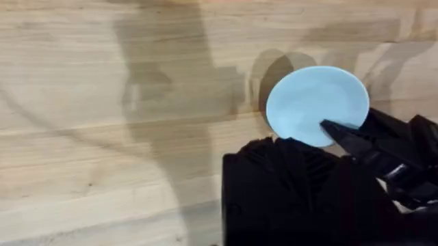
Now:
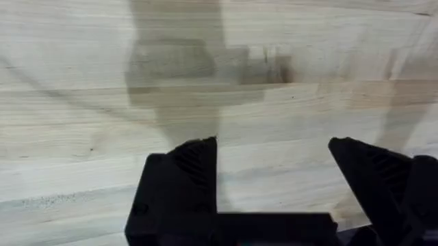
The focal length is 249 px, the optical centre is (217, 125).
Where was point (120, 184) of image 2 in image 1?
[118, 217]
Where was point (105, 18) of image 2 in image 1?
[102, 64]
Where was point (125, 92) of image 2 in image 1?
[124, 128]
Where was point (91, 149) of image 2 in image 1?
[89, 185]
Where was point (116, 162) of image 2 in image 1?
[114, 196]
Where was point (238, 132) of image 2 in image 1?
hidden
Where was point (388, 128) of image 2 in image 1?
hidden
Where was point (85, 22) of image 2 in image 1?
[84, 68]
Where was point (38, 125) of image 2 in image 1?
[40, 164]
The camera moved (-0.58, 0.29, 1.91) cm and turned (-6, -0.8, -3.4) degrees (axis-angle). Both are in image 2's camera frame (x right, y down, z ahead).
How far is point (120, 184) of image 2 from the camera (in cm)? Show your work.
Match in image 1: (118, 217)
Lens distortion: small
With the camera's turn undone = (118, 217) rotated by (6, 0.8, 3.4) degrees = (121, 182)
Shift in y = 182 - 184 = -2 px, too small to triangulate
Depth ≈ 33.1 cm
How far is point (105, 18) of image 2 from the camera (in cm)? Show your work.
Match in image 1: (102, 64)
Lens distortion: small
With the camera's turn undone = (102, 64) rotated by (6, 0.8, 3.4) degrees = (107, 29)
Shift in y = 29 - 18 = 11 px
Pixels from centre = 29 - 125 = -96 px
Depth = (focal length * move down - pixels from centre * move ahead) / shift = (249 * 0.29 - (-96) * 1.91) / 11 = (72.21 - (-183.36)) / 11 = 255.57 / 11 = 23.2 cm
